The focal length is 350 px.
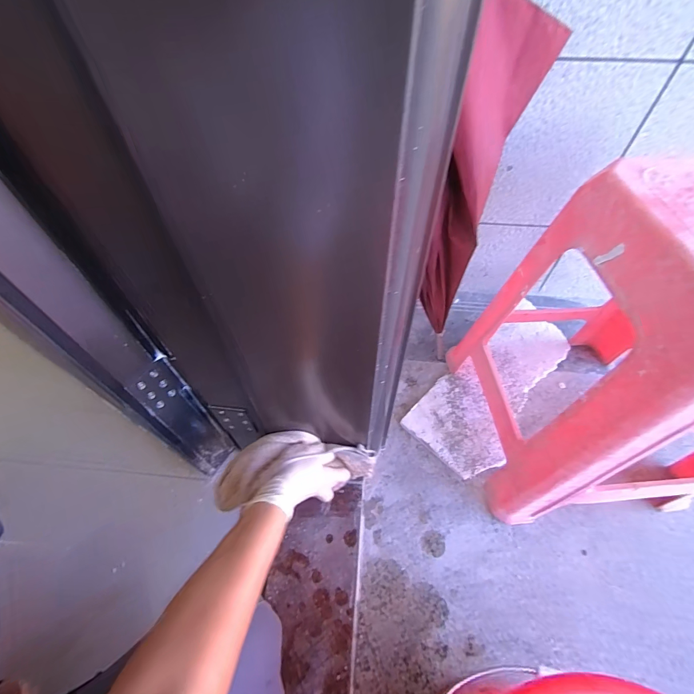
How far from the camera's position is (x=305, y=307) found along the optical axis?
1.960 feet

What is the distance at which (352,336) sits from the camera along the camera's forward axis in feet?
2.039

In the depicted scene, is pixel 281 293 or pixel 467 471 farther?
pixel 467 471

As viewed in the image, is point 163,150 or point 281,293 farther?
point 281,293

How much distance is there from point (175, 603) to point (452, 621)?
0.450 m

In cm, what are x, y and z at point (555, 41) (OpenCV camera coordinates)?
(29.5, -43.1, 49.4)

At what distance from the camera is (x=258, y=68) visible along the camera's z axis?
0.344 m

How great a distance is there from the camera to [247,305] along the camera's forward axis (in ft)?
1.891

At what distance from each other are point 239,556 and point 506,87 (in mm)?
703

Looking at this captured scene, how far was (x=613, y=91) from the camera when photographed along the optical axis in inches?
22.54

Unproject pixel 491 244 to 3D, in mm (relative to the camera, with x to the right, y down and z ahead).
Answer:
(344, -243, 835)

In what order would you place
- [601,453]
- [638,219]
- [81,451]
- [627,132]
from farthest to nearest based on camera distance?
[81,451], [627,132], [601,453], [638,219]

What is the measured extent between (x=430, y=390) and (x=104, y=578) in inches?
26.79

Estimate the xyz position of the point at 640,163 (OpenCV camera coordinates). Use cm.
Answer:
(34.5, -21.6, 41.1)

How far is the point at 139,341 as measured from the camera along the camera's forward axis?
404 millimetres

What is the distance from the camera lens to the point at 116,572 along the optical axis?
22.99 inches

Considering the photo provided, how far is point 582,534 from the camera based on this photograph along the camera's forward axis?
2.052 ft

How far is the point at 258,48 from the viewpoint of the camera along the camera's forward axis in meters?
0.328

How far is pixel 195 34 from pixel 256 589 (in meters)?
0.514

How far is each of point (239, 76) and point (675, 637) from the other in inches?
38.09

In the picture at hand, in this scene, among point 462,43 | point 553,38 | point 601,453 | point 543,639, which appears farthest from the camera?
point 543,639

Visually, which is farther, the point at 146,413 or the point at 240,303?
the point at 240,303

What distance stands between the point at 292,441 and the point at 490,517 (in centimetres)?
42.5
